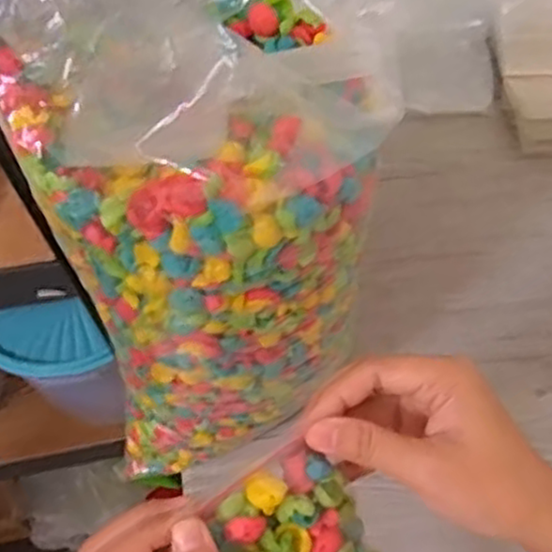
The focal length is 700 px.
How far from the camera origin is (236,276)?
0.328 m

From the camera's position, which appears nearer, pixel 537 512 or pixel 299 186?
pixel 537 512

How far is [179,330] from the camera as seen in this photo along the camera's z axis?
37.0 cm

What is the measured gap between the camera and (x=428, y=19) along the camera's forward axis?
0.754 metres

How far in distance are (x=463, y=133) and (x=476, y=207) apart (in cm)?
8.5

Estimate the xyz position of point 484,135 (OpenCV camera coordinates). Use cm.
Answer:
(21.5, -14.3, 70.7)

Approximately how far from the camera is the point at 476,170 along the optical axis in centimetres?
68.1

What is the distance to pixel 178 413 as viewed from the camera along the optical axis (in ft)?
1.562

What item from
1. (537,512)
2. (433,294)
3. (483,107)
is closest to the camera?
(537,512)

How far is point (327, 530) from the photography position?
11.21 inches

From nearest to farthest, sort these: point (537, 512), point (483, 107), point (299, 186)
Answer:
point (537, 512), point (299, 186), point (483, 107)

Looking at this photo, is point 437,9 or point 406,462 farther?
point 437,9

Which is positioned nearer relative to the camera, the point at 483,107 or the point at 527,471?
the point at 527,471

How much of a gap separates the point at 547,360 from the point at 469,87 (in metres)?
0.320

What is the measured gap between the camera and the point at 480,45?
2.515ft

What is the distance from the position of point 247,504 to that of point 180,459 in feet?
0.894

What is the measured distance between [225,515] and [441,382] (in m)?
0.100

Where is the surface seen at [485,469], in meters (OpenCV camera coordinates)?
(0.084, 0.078, 0.269)

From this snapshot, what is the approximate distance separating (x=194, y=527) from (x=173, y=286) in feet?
0.378

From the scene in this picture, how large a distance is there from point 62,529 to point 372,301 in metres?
0.704

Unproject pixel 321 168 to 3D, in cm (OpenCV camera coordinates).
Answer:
(2.1, -4.7, 31.4)

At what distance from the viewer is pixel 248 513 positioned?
0.900 ft

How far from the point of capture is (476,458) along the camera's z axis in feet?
0.884
